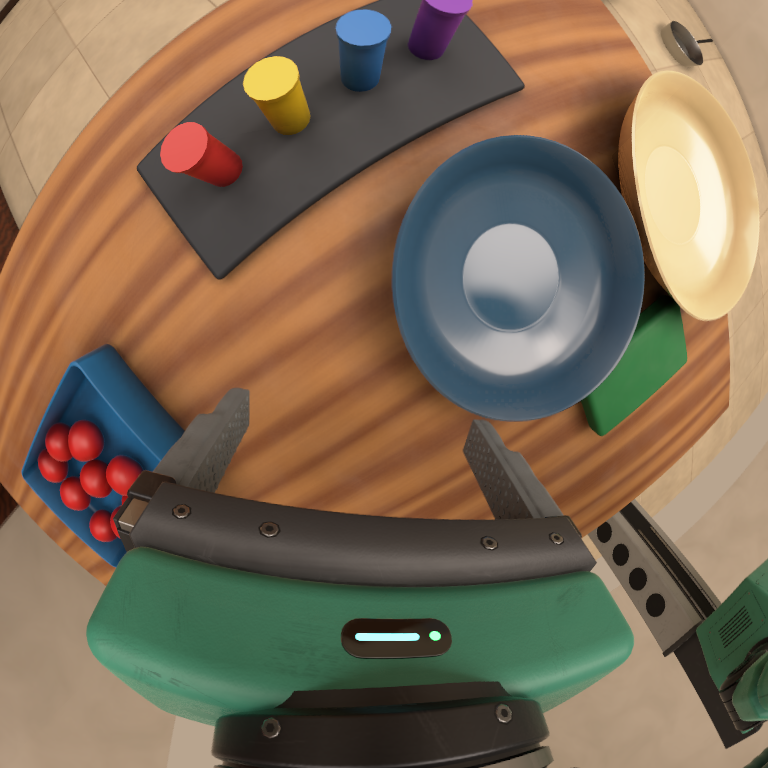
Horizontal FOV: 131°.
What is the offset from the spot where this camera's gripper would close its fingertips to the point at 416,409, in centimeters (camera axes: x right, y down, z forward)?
(3.7, 0.1, 10.5)

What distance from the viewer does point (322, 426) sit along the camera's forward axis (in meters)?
0.267

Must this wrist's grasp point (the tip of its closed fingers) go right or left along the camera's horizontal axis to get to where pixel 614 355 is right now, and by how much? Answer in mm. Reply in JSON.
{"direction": "right", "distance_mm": 186}

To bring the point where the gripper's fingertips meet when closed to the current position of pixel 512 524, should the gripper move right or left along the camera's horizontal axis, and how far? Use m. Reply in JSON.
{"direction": "right", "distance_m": 0.045}

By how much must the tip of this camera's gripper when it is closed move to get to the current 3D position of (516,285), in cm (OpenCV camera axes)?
(10.9, -9.2, 6.5)

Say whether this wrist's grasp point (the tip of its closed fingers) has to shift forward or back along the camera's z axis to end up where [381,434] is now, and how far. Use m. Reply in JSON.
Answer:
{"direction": "forward", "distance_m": 0.111}

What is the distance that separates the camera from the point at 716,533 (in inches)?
67.37

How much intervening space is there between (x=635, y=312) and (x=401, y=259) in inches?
7.11

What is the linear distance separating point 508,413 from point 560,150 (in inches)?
7.11

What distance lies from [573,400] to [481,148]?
7.16 inches

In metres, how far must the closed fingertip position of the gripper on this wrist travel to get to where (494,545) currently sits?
0.102

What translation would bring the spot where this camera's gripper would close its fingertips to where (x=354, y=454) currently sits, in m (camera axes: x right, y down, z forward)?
(-0.014, 0.040, 0.117)

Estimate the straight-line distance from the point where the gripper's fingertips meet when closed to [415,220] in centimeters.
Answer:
11.6

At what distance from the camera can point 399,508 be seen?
1.016ft

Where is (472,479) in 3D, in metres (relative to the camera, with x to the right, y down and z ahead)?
(0.084, 0.091, 0.304)

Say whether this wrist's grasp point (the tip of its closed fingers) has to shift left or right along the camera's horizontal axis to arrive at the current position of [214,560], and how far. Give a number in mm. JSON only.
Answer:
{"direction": "left", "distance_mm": 22}

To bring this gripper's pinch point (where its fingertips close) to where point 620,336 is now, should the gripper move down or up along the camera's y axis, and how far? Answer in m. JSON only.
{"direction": "up", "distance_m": 0.055}

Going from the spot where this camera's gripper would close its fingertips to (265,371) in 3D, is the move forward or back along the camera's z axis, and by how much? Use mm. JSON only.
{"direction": "forward", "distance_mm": 81}

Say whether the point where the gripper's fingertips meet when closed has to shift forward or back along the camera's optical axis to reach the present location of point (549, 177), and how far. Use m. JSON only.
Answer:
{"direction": "forward", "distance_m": 0.019}

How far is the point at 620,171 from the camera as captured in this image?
0.175 meters
